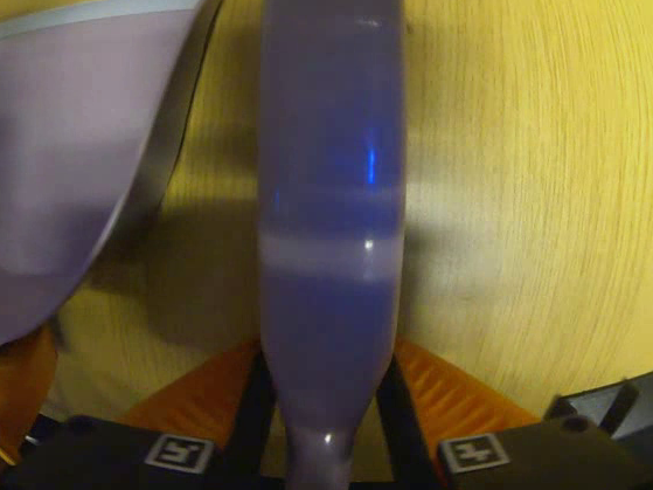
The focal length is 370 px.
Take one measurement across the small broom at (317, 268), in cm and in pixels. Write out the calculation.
Actual size ≈ 3.8 cm
Opposite edges: (259, 268), (401, 268)
Apparent size = 401 - 259 = 142 px
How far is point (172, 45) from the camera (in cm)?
14.2
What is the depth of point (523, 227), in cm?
14.0
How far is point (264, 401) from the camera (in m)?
0.10
